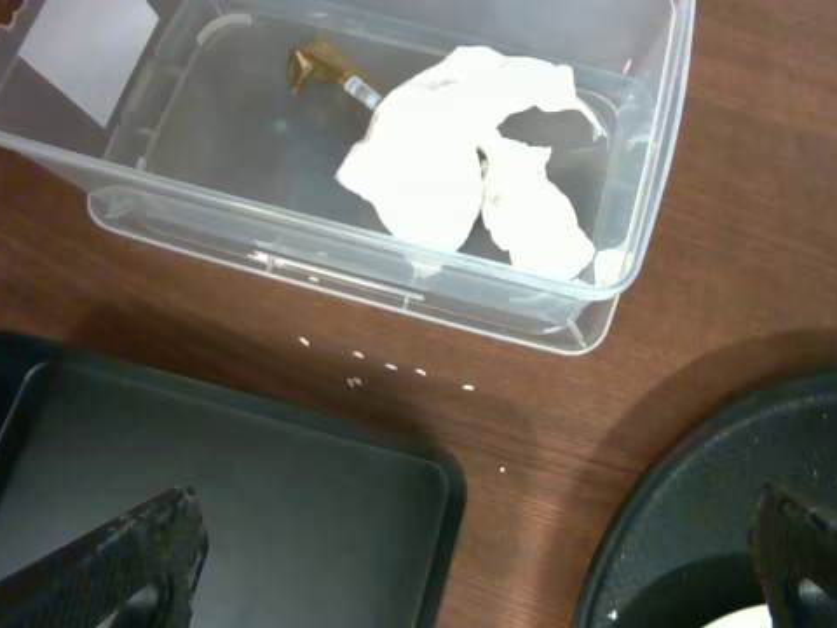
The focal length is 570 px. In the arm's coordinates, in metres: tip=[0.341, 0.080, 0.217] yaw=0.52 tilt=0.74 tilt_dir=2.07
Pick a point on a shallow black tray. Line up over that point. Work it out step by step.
Shallow black tray: at (65, 430)
Spot straight below the gripper: (473, 490)
Error right in the image ≈ -0.230 m
Error up in the image ≈ 0.030 m
Image right, in the arm's axes = (cos(yaw), sin(yaw)) = (cos(0.52), sin(0.52)) = (0.868, 0.497)
Image up, in the arm's axes = (-sin(yaw), cos(yaw)) = (-0.497, 0.868)
Move = error right × image right + error up × image up = -0.230 × (0.868, 0.497) + 0.030 × (-0.497, 0.868) = (-0.215, -0.088) m
Goal = tip + move = (0.341, 0.080) + (-0.215, -0.088) = (0.126, -0.008) m
Distance to move = √((-0.215)² + (-0.088)²) = 0.232 m
Lined up before the move (within 0.02 m)? 0.232 ≥ 0.02, so no
